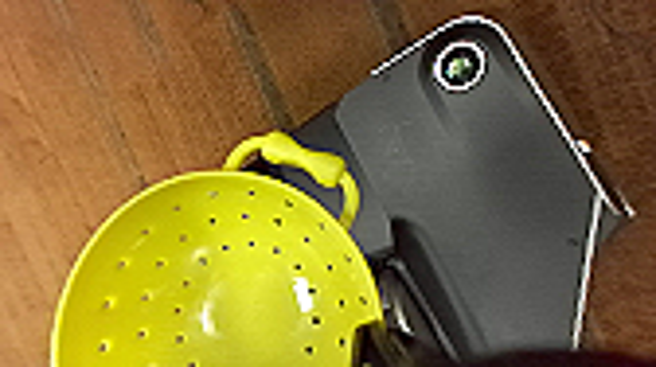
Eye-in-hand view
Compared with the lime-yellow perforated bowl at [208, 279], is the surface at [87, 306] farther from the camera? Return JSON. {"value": false}
